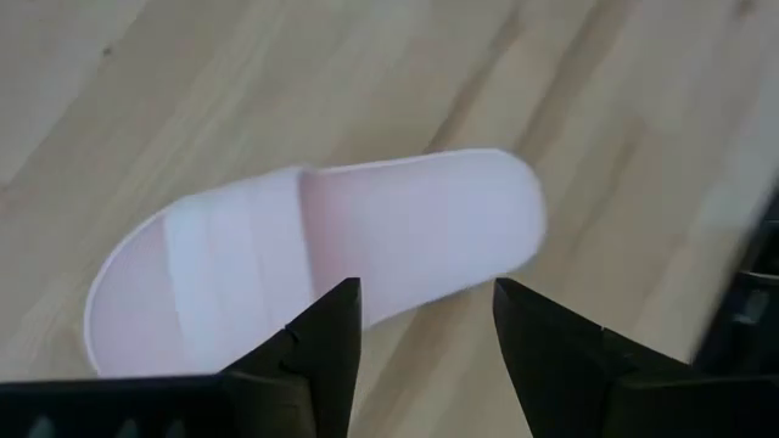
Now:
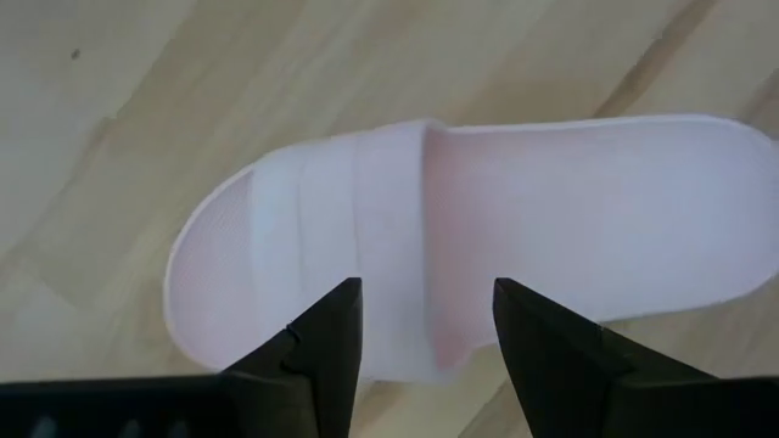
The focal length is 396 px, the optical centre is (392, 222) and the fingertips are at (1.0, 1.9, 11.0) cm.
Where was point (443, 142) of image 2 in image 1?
[315, 182]
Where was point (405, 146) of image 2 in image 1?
[286, 188]
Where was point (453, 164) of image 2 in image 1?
[326, 193]
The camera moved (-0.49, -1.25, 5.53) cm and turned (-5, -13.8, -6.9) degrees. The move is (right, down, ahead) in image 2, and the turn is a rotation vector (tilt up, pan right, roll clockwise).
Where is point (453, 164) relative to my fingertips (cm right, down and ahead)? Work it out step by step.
Same point in image 1: (326, 193)
Lens distortion: small
Corrected for the turn = (326, 193) rotated by (5, 13.8, 6.9) degrees = (428, 156)
Parallax in x = 428 - 453 = -25 px
Pixels from centre = 428 - 392 = 36 px
Depth = (focal length · move right - pixels from centre · move ahead) / parallax = (396 · (-0.49) - 36 · 5.53) / (-25) = (-194.04 - 199.08) / (-25) = -393.12 / (-25) = 15.7 cm
Right of the camera = (x - centre x) · depth / focal length = (453 - 392) · 15.7 / 396 = 2.4 cm
Down from the camera = (y - centre y) · depth / focal length = (164 - 222) · 15.7 / 396 = -2.3 cm
Offset = (right, down, depth) - fingertips = (2.4, -2.3, 15.7) - (1.0, 1.9, 11.0) = (1.4, -4.2, 4.7) cm
If I closed now, would that point be between the fingertips? no
